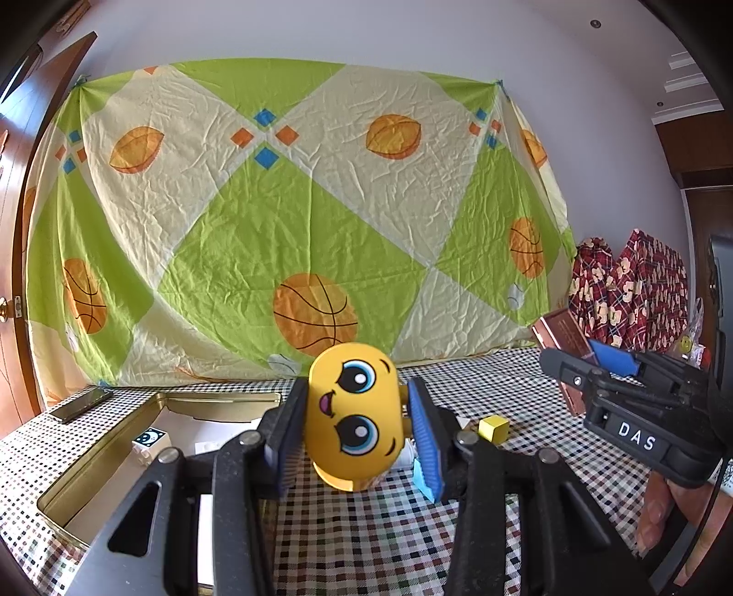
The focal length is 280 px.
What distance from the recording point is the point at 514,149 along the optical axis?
591mm

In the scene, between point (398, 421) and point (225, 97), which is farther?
point (225, 97)

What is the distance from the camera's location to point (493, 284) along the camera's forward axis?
1.948 ft

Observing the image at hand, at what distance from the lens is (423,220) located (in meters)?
0.539

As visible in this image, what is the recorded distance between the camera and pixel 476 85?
557mm

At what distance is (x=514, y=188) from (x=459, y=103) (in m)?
0.268

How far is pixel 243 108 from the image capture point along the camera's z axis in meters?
0.420

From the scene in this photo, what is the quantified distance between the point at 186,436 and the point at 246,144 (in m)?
0.503

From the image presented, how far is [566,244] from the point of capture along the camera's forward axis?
2.236 feet

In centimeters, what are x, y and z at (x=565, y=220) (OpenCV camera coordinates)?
(60.1, -27.1, 61.8)

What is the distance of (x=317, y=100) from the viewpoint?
45.8cm

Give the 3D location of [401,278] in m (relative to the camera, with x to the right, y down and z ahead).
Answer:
(0.083, -0.069, 0.536)

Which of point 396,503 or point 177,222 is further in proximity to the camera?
point 177,222

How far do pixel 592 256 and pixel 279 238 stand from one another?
95.0 centimetres

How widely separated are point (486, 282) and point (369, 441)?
58.3 cm

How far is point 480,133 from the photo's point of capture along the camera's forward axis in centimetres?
56.3

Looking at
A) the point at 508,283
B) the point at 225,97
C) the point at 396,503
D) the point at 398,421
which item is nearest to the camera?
the point at 398,421
